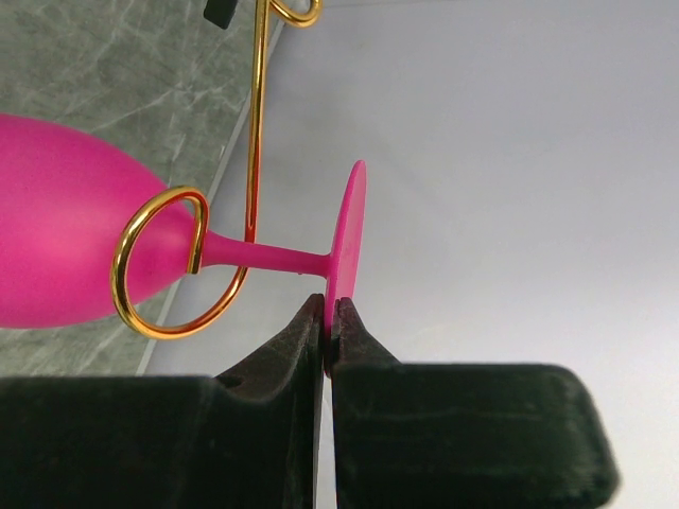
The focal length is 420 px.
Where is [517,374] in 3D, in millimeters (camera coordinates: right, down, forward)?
(14, 10, 34)

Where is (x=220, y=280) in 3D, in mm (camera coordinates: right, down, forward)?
(-154, 35, 504)

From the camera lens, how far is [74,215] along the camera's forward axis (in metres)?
0.14

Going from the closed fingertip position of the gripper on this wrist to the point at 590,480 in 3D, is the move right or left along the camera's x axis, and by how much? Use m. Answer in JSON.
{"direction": "right", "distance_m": 0.020}

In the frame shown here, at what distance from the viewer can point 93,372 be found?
1.357ft

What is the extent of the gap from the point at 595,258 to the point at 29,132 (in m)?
0.39

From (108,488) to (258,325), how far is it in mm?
451

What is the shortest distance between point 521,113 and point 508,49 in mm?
82

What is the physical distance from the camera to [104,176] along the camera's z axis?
5.63 inches

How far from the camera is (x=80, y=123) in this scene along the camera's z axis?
352 millimetres

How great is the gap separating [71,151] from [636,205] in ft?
1.31

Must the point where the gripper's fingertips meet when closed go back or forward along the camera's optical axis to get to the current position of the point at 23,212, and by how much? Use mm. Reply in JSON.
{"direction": "back", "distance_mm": 21}

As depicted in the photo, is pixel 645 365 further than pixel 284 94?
No

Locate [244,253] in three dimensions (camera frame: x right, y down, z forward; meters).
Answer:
(-0.037, 0.001, 0.152)

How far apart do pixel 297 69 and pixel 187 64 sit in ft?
0.55

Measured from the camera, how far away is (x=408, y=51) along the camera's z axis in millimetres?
491

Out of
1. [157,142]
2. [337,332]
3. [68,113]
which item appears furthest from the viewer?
[157,142]

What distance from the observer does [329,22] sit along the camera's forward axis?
555 mm

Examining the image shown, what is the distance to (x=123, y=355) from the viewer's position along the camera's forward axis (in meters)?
0.44

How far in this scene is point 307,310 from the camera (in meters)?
0.12

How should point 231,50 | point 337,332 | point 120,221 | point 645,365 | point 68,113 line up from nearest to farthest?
1. point 337,332
2. point 120,221
3. point 645,365
4. point 68,113
5. point 231,50

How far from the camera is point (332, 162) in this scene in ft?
1.60

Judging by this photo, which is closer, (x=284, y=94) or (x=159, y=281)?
(x=159, y=281)

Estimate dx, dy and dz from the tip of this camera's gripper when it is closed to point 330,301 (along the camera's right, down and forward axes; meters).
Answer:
(-0.002, -0.002, -0.022)

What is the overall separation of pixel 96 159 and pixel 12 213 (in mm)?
31

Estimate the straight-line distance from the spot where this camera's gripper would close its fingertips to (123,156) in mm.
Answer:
97

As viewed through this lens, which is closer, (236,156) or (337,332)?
(337,332)
